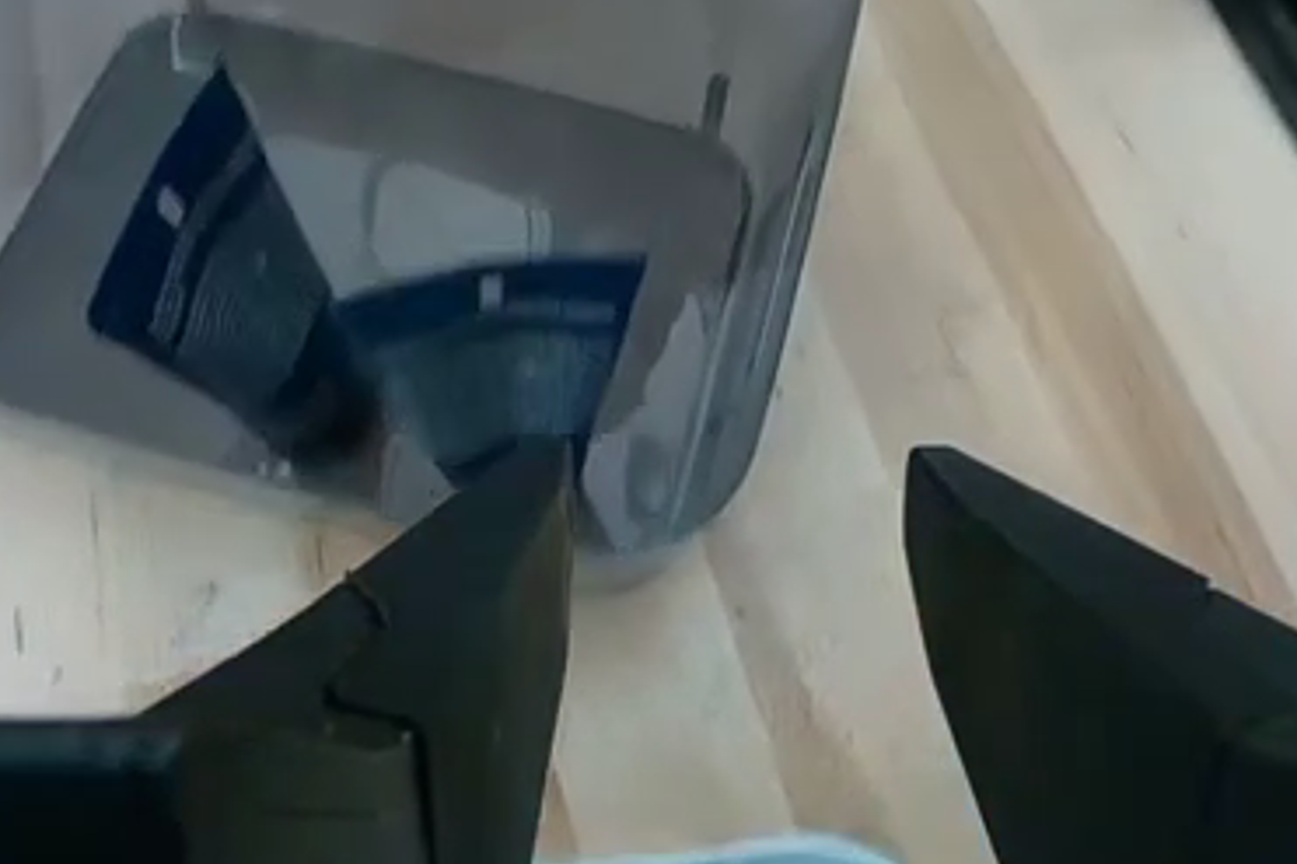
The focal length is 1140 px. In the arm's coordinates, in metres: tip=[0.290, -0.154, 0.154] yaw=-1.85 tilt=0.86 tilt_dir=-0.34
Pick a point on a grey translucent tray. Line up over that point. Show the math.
Grey translucent tray: pixel (267, 176)
Spot straight below the gripper: (642, 722)
Error right in the picture ≈ -0.070 m
Error up in the picture ≈ 0.077 m
Picture right, in the arm's axes = (cos(yaw), sin(yaw)) = (cos(-1.85), sin(-1.85)) = (-0.276, -0.961)
Picture up, in the arm's axes = (-sin(yaw), cos(yaw)) = (0.961, -0.276)
Move = error right * picture right + error up * picture up = -0.070 * (-0.276, -0.961) + 0.077 * (0.961, -0.276) = (0.093, 0.046) m
Goal = tip + move = (0.290, -0.154) + (0.093, 0.046) = (0.383, -0.108) m
Length of the move = sqrt(0.093^2 + 0.046^2) = 0.104 m
Lined up already (within 0.02 m)? 0.104 >= 0.02, so no
